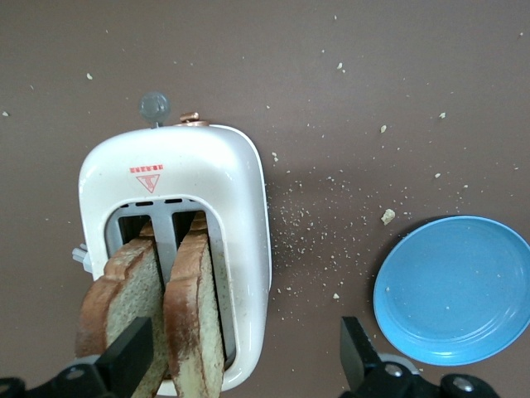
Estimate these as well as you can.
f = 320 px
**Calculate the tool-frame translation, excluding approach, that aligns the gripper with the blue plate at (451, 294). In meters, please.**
0.244 meters to the right, 0.076 meters down

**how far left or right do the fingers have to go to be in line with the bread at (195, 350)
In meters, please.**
0.029 meters to the left

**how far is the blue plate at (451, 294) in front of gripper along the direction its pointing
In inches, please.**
9.3 inches

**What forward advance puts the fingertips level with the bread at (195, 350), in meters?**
0.008 meters

